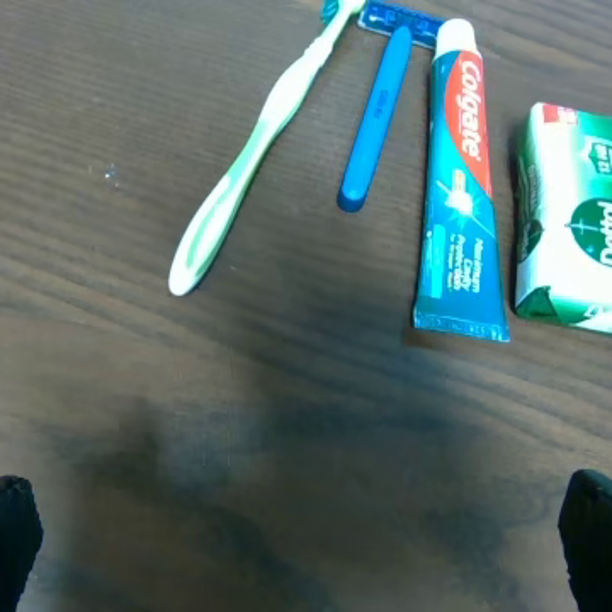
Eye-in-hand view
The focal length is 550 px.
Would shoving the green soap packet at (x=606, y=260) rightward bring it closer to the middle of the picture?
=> no
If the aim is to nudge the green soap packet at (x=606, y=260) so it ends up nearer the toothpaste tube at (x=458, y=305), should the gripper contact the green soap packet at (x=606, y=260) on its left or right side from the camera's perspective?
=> right
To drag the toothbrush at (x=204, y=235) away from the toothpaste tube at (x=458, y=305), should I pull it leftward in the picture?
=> yes
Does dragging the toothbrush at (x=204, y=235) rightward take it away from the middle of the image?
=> no
